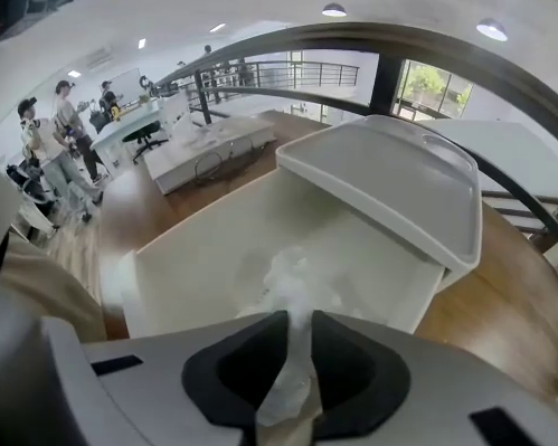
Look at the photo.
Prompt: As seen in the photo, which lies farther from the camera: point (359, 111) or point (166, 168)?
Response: point (359, 111)

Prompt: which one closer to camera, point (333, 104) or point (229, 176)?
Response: point (229, 176)

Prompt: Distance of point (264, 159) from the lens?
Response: 0.342 m

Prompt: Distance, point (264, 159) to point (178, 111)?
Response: 0.746 m

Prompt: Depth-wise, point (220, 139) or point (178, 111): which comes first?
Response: point (220, 139)

